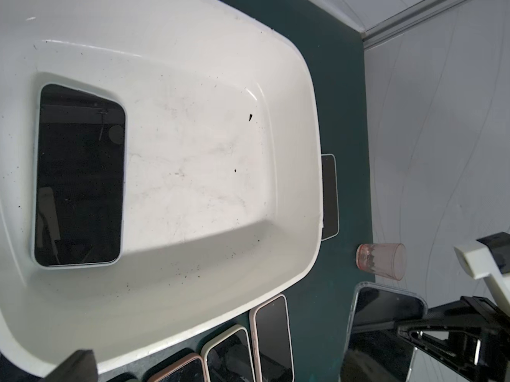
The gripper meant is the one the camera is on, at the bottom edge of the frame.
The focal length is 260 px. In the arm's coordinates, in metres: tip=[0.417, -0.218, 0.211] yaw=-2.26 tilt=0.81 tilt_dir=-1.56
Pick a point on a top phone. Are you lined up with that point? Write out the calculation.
Top phone: pixel (79, 197)
Spot straight below the gripper: (97, 283)
Gap right in the image ≈ -0.016 m
Gap up in the image ≈ 0.073 m
Image right, in the arm's axes = (cos(yaw), sin(yaw)) = (cos(-2.26), sin(-2.26)) = (-0.636, -0.772)
Image up, in the arm's axes = (-sin(yaw), cos(yaw)) = (0.772, -0.636)
Move = gap right * image right + gap up * image up = -0.016 * (-0.636, -0.772) + 0.073 * (0.772, -0.636) = (0.067, -0.034) m
Goal = tip + move = (0.417, -0.218) + (0.067, -0.034) = (0.484, -0.252) m
Length of the move = sqrt(0.067^2 + (-0.034)^2) = 0.075 m
Lined up (within 0.02 m)? 0.075 >= 0.02, so no
